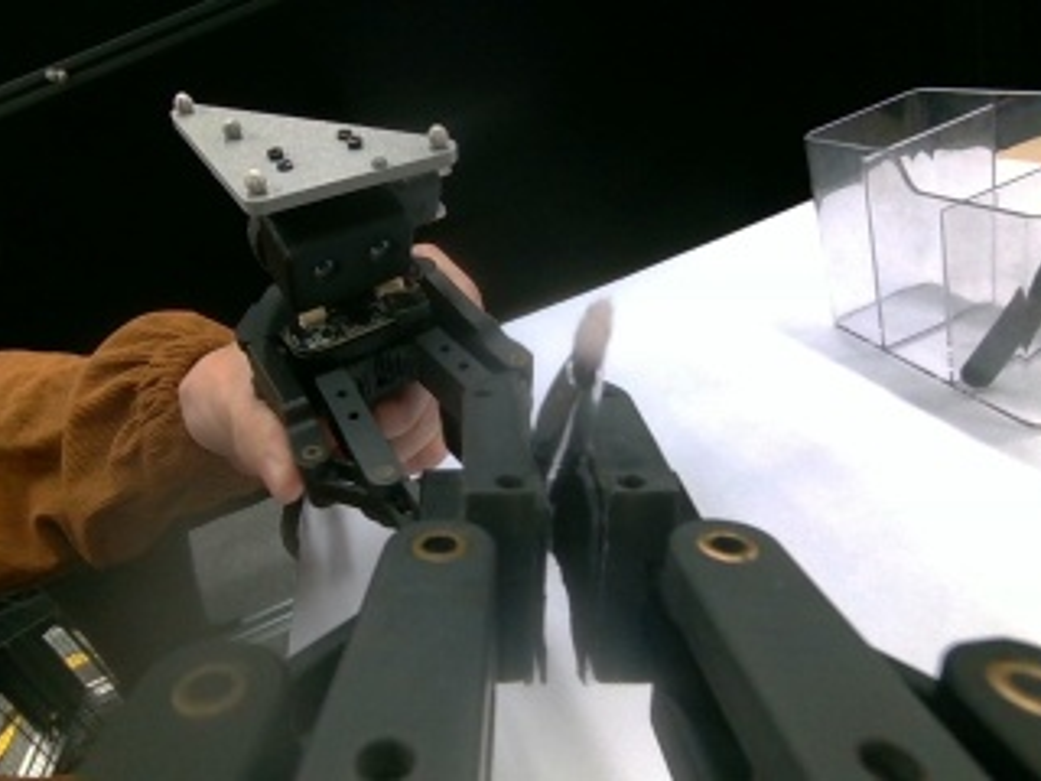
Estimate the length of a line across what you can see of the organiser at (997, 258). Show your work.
True size ≈ 12.9 cm
Edges: (987, 92), (987, 401)
Apparent size = 401 - 92 = 309 px
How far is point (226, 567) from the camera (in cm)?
159.4
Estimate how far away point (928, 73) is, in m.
0.810
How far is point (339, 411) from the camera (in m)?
0.211
